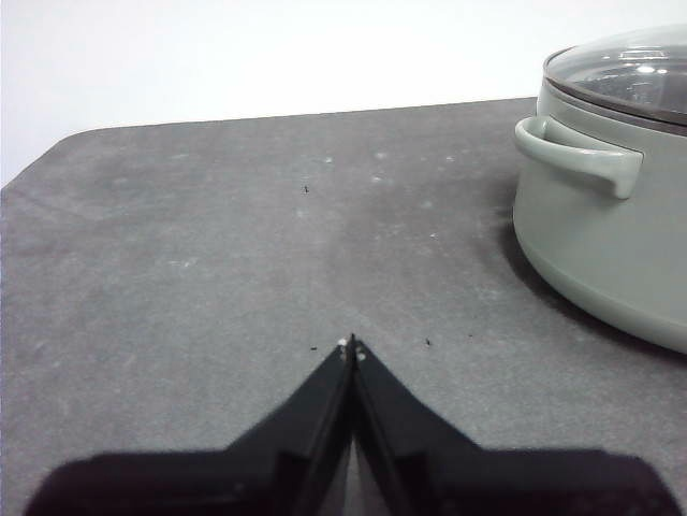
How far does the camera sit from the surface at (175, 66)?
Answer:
70.3 centimetres.
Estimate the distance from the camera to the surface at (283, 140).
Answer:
Roughly 65.8 centimetres from the viewpoint.
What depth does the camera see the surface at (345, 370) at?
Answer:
The camera is 11.0 centimetres from the surface at (345, 370).
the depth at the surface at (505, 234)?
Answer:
Around 41.7 centimetres.
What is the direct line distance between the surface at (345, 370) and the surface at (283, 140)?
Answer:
It comes to 58.5 centimetres.
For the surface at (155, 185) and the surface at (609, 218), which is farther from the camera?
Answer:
I'd go with the surface at (155, 185).
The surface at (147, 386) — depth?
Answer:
Looks like 28.8 centimetres.
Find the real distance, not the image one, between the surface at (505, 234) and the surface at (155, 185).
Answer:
The distance is about 37.7 centimetres.
